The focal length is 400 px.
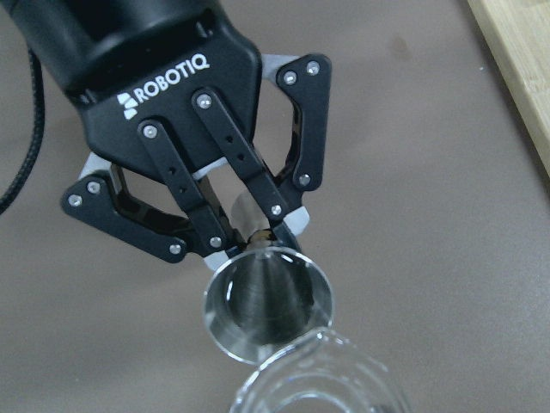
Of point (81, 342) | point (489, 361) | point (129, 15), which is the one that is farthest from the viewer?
point (81, 342)

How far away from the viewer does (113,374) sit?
30.0 cm

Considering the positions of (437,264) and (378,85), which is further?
(378,85)

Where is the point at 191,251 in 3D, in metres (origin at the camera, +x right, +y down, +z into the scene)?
(-0.040, 0.022, 0.189)

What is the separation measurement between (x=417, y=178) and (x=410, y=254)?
0.194 ft

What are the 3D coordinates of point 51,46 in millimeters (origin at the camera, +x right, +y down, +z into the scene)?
(-82, -58, 144)

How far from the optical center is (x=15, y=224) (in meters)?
0.325

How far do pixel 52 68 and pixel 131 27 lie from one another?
37 millimetres

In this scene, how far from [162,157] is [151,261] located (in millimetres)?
166

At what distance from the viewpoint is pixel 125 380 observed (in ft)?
0.979

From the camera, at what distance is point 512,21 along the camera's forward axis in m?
0.311

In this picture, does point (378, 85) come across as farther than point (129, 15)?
Yes

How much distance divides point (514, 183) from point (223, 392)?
27.0 centimetres

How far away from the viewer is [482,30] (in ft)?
1.074

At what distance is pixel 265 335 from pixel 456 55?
0.286 m

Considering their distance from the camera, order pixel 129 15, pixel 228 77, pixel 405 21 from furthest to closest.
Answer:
1. pixel 405 21
2. pixel 228 77
3. pixel 129 15

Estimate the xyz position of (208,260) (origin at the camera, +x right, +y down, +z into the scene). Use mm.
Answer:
(-32, 26, 189)

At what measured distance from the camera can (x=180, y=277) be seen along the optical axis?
309mm

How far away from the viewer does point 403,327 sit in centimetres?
29.2

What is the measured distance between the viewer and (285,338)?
0.157m

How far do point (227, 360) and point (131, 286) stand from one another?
0.094 m

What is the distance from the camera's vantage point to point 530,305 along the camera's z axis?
0.946 ft

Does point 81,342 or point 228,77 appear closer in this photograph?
point 228,77
